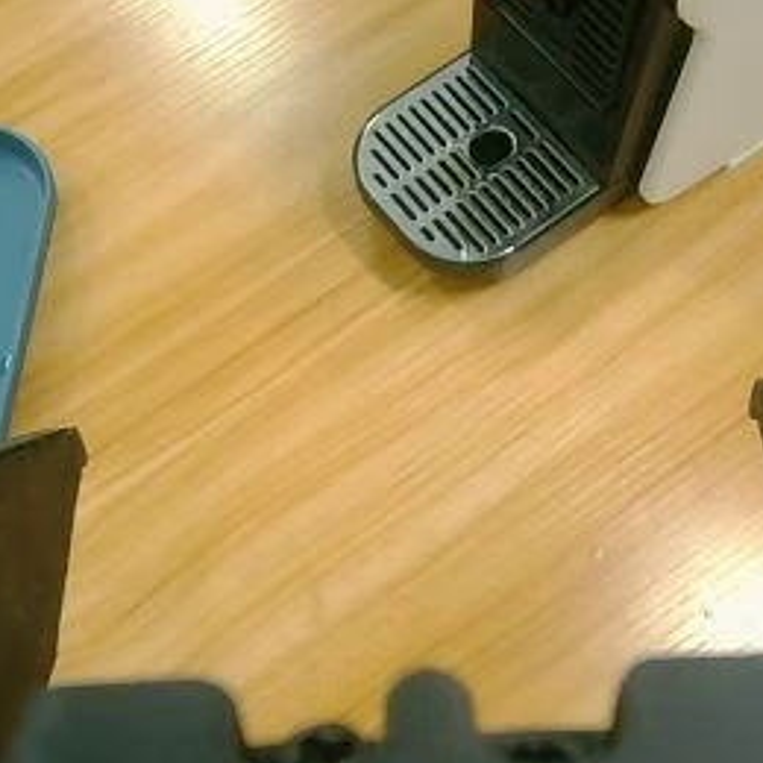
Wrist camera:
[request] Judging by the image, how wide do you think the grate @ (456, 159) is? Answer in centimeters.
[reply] Probably around 8.1 centimeters.
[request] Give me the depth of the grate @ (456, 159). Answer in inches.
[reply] Somewhere near 13.6 inches.
